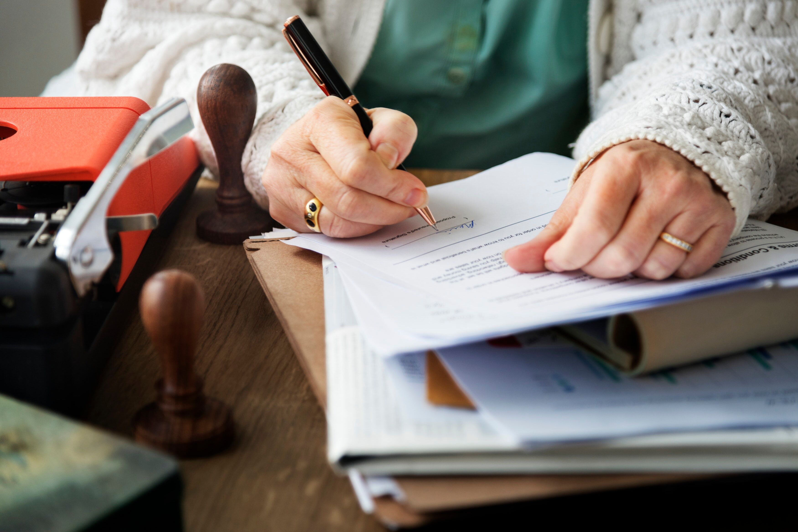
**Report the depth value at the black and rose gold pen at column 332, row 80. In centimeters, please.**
Its depth is about 43.9 cm.

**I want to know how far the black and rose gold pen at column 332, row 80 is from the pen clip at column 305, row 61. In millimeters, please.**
About 20 mm, straight-line.

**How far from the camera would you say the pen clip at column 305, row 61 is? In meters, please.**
The pen clip at column 305, row 61 sits about 0.445 m away.

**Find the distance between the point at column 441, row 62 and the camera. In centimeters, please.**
Estimated at 61.5 cm.

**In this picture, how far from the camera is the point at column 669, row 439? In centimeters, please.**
That's 27.8 cm.

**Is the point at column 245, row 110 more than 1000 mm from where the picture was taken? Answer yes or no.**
No.

